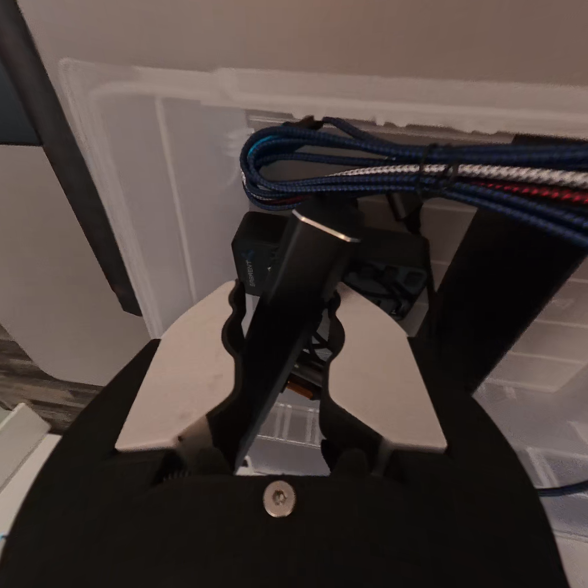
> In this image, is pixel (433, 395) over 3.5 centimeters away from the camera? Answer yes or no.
yes
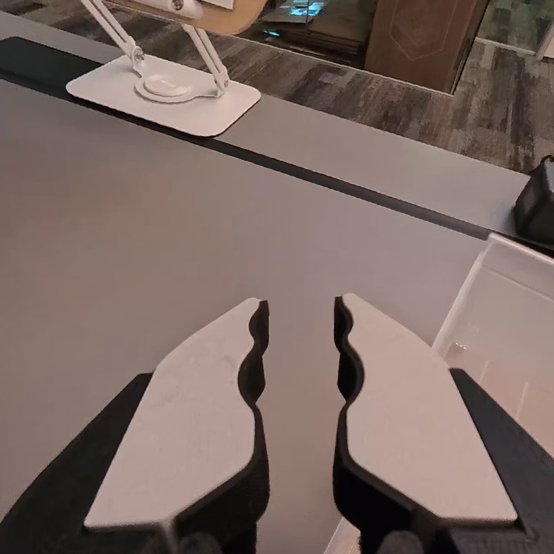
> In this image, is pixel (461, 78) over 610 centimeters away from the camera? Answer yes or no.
no
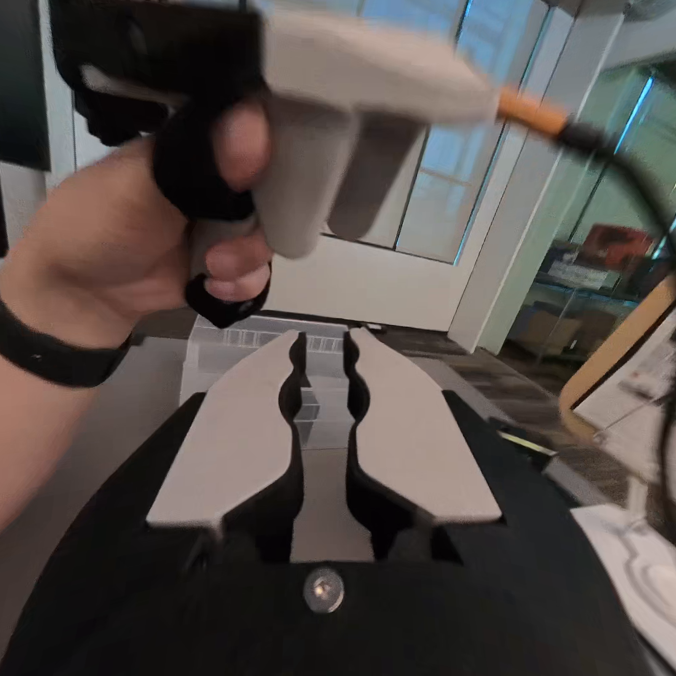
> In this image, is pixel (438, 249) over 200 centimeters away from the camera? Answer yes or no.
yes
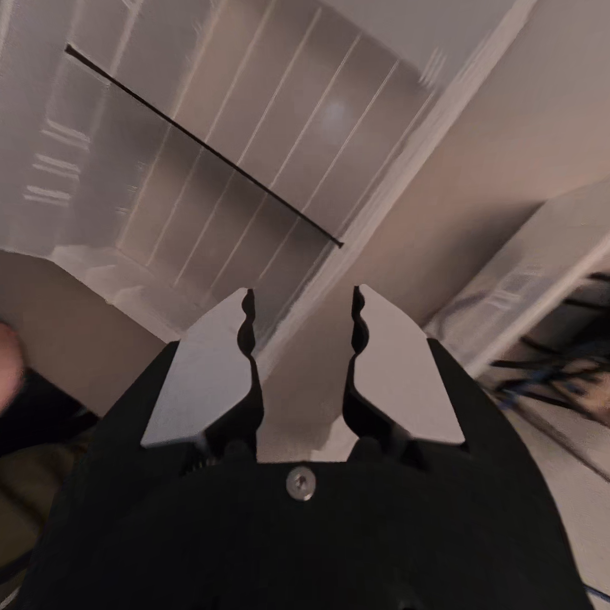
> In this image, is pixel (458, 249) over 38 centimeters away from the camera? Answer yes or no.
no
